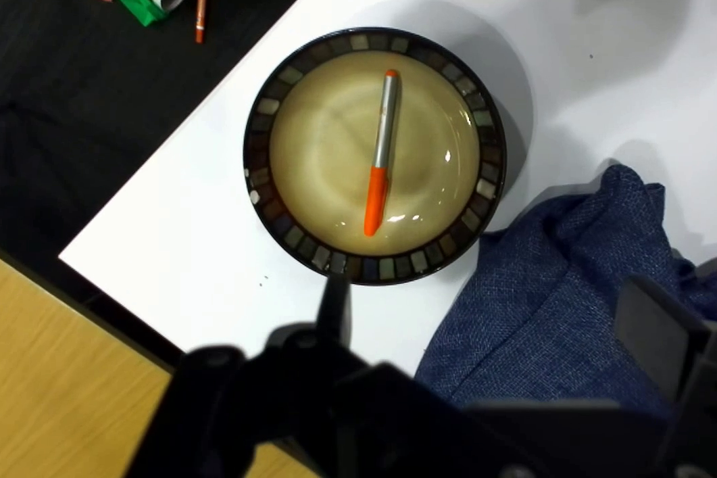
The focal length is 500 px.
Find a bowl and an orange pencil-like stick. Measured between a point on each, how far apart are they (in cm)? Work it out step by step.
Bowl: at (315, 111), depth ≈ 40.0 cm
Orange pencil-like stick: at (378, 182), depth ≈ 42.1 cm
Difference across the image ≈ 7.4 cm
Depth difference = 42.1 - 40.0 = 2.1 cm
Distance = sqrt(difference across the image^2 + depth difference^2) = sqrt(7.4^2 + 2.1^2) = 7.7 cm
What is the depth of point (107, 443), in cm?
54.3
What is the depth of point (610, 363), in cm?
44.4
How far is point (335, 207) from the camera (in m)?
0.429
